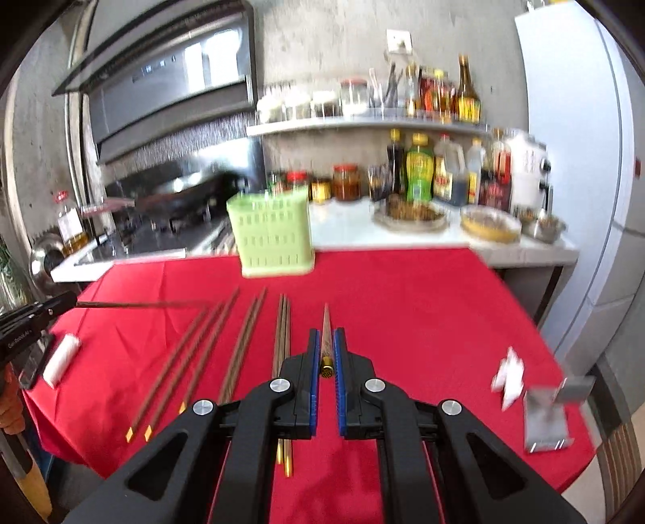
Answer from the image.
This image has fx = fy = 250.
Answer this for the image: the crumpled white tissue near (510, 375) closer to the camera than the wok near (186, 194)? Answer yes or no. Yes.
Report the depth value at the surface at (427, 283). The surface at (427, 283) sits about 39.1 centimeters away.
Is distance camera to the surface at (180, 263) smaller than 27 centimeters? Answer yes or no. No.
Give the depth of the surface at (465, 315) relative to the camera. I'd say 31.7 centimeters.
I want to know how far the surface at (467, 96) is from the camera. The depth is 54.7 centimeters.
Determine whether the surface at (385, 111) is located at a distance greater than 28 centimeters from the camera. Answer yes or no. Yes.
